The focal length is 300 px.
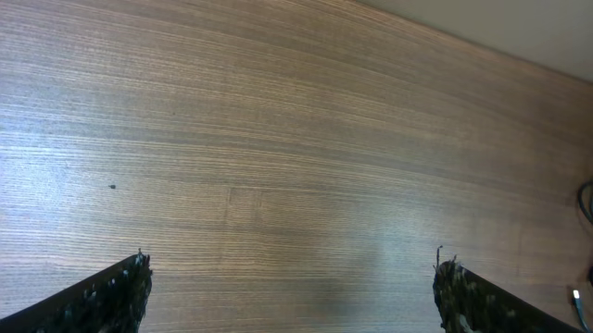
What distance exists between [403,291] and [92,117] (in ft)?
1.437

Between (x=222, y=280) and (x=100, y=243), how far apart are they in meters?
0.132

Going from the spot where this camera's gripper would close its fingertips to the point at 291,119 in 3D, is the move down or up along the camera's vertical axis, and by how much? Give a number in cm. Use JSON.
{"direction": "up", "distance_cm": 9.4}

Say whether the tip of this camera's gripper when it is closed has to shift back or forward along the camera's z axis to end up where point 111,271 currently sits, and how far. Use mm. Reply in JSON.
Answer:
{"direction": "back", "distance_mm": 18}

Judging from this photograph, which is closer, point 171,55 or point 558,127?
point 171,55

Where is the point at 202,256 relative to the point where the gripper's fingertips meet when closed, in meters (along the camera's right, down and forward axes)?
(-0.105, 0.066, 0.239)

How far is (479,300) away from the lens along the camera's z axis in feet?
0.242

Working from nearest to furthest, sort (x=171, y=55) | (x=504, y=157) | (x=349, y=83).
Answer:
(x=171, y=55) < (x=349, y=83) < (x=504, y=157)

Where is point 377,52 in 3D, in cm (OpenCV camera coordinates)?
(11.6, -16.7, 43.3)

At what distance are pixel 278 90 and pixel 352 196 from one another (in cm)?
16.9

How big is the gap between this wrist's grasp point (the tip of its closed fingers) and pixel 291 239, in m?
0.279

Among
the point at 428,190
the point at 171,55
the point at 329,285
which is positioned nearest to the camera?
the point at 171,55

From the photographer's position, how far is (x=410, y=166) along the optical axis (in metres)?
0.435

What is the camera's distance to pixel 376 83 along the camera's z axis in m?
0.428

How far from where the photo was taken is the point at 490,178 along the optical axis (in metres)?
0.484

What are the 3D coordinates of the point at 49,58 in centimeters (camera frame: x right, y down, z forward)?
(-25.3, -11.1, 30.4)

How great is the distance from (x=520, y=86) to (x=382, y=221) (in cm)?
37.1

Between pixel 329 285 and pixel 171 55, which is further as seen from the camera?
pixel 329 285

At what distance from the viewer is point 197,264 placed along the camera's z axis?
1.090 feet

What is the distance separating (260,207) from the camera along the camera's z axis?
36.0 cm

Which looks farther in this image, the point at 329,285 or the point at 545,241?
the point at 545,241

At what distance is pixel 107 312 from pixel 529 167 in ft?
2.072

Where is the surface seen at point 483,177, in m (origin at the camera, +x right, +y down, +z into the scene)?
(0.298, 0.016, 0.479)

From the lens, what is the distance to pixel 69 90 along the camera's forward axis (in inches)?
12.09

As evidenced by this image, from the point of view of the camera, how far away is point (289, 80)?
386 millimetres

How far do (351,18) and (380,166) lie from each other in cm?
21.5

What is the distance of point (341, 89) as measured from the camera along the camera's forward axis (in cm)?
40.9
